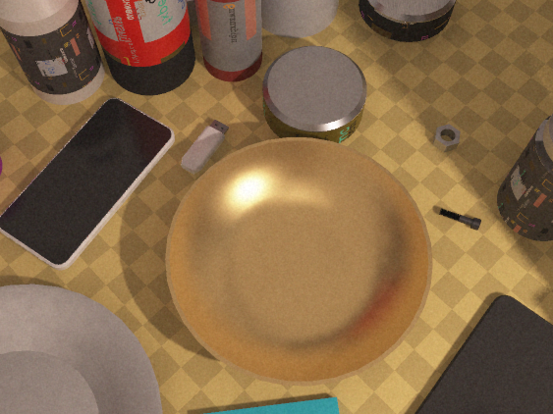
Query: Give me the depth of the point at column 44, row 342.
[A] 477 millimetres [B] 1090 millimetres [C] 721 millimetres
Result: [A] 477 millimetres
Query: please estimate depth for the can at column 313, row 94
[A] 258 millimetres [B] 372 millimetres [C] 537 millimetres
Result: [C] 537 millimetres
Query: Guess how far the bowl at column 299, row 261 is from the lens.
[A] 508 millimetres [B] 341 millimetres
Result: [A] 508 millimetres
Query: Compute the norm of the vector from the phone at column 85, row 183 to the can at column 313, row 94.
[A] 194 millimetres [B] 93 millimetres [C] 405 millimetres
Result: [A] 194 millimetres
Query: Give me the range from the camera to the phone at column 85, row 183.
[A] 531 millimetres [B] 347 millimetres [C] 814 millimetres
Result: [A] 531 millimetres
